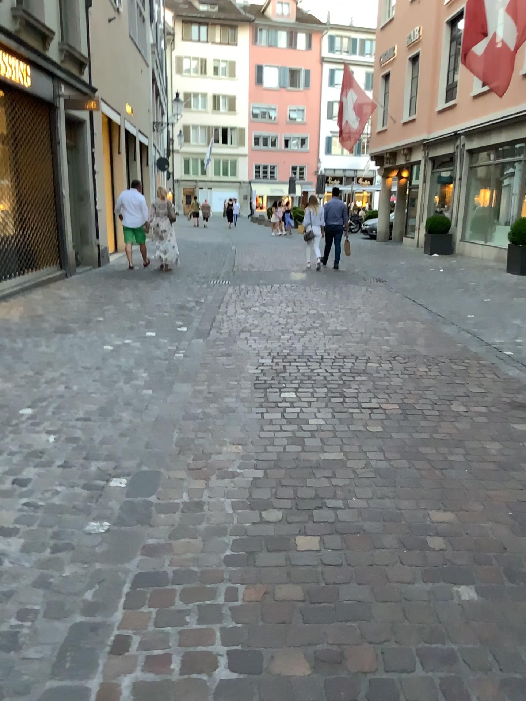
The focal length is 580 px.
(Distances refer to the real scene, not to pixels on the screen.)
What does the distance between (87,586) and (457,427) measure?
2.31 metres

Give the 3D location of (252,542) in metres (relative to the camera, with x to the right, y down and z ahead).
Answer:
(-0.04, 0.78, 2.27)

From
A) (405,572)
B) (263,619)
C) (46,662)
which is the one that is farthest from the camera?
(405,572)

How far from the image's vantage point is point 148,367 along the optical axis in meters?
4.60

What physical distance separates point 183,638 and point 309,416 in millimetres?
2014

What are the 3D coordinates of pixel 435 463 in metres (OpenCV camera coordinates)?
(0.89, 0.61, 2.97)

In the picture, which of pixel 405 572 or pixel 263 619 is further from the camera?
pixel 405 572

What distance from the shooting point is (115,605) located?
1.93 meters

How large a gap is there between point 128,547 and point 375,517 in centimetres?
101

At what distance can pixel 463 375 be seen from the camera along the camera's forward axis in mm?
4574

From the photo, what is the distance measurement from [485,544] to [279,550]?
786 mm

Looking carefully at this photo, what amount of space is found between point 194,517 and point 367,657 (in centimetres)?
101

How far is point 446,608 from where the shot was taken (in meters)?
1.89

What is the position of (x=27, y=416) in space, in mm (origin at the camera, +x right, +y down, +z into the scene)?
(-1422, 445, 3531)

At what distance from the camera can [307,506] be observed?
2.55 meters

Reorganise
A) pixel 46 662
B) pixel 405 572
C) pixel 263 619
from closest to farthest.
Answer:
pixel 46 662
pixel 263 619
pixel 405 572

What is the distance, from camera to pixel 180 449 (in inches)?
126

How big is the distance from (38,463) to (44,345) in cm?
217

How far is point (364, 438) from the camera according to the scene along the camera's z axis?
331cm

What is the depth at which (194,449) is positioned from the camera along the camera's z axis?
3.20 meters

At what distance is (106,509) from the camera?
8.37 feet
